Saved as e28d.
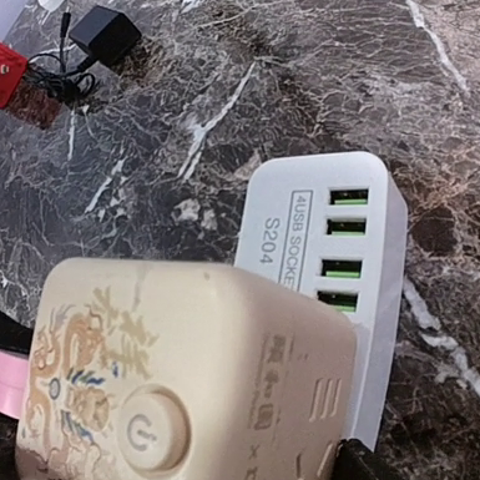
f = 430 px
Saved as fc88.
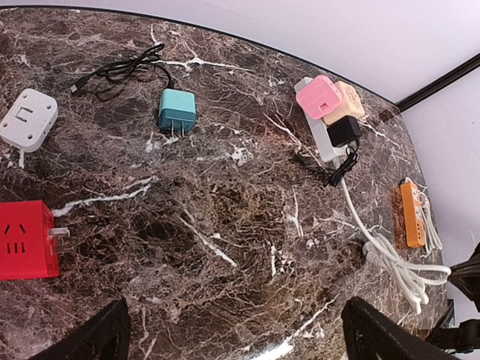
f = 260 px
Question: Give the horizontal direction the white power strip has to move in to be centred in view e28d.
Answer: Left

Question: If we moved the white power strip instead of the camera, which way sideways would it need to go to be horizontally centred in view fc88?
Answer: Right

